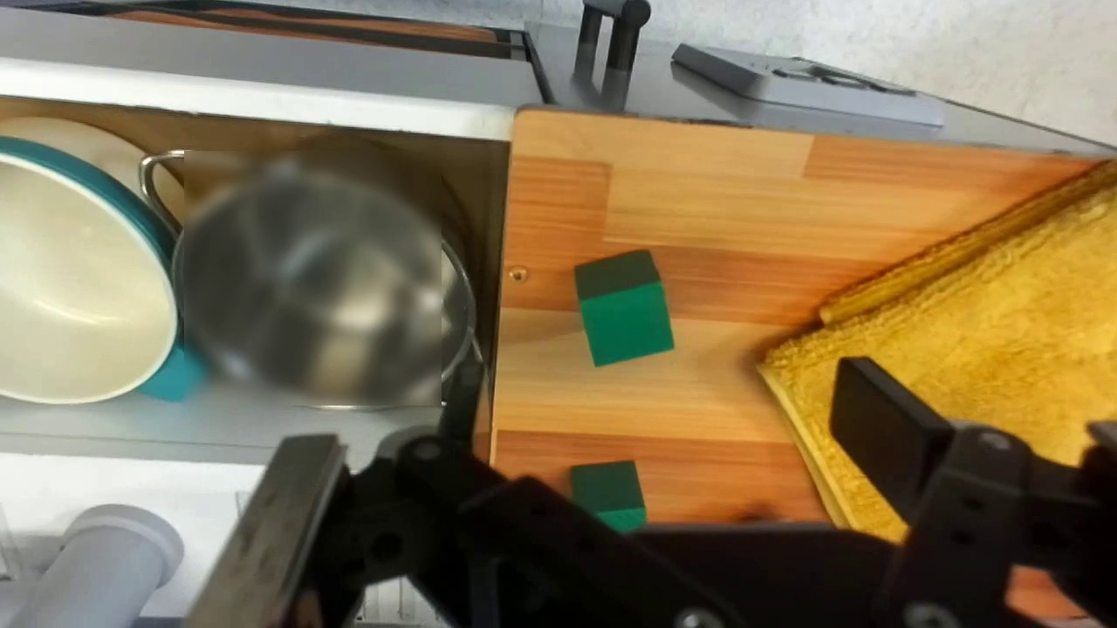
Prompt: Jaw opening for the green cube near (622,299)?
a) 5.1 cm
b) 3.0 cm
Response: b)

